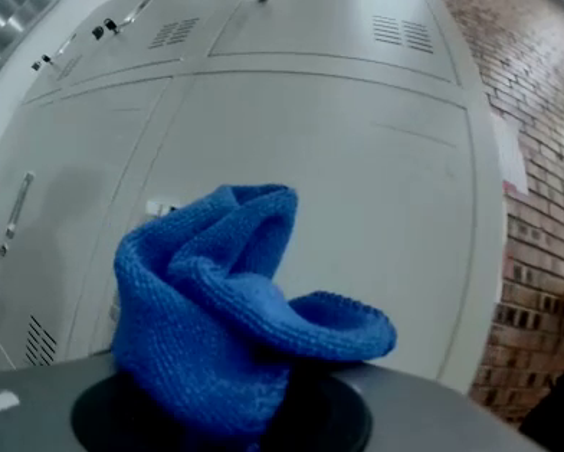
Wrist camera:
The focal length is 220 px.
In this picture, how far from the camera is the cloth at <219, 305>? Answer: About 66 mm from the camera.
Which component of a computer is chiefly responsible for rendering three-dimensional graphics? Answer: The graphics processing unit
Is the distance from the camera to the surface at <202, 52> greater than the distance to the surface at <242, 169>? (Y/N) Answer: Y
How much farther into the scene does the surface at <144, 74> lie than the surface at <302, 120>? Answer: The surface at <144, 74> sits 38 mm further back.
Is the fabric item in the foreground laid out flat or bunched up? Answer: The fabric item is bunched up with loose folds.
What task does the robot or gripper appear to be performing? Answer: Handling a blue cloth
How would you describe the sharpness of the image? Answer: The image is somewhat soft and lacks fine detail.
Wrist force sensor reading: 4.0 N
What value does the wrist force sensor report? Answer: The wrist force sensor reports 4.0 N.
